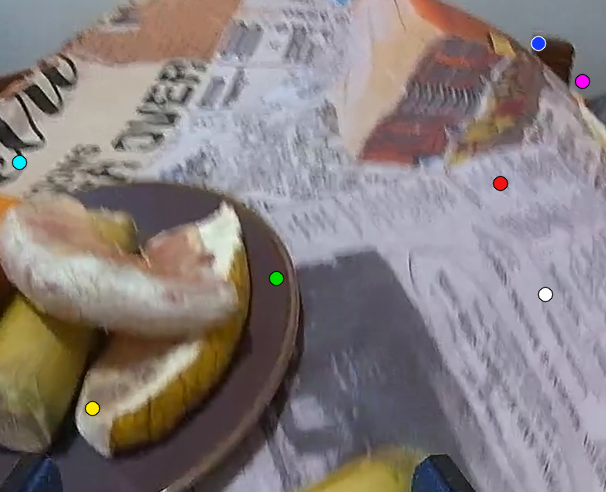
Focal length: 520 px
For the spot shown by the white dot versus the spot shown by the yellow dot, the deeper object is the spot shown by the white dot.
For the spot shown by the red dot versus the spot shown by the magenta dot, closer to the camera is the spot shown by the red dot.
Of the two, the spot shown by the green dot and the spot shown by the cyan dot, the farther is the spot shown by the cyan dot.
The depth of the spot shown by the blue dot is 73.8cm.
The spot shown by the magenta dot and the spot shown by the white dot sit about 151.2cm from each other.
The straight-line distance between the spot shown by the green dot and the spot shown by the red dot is 15.7cm.
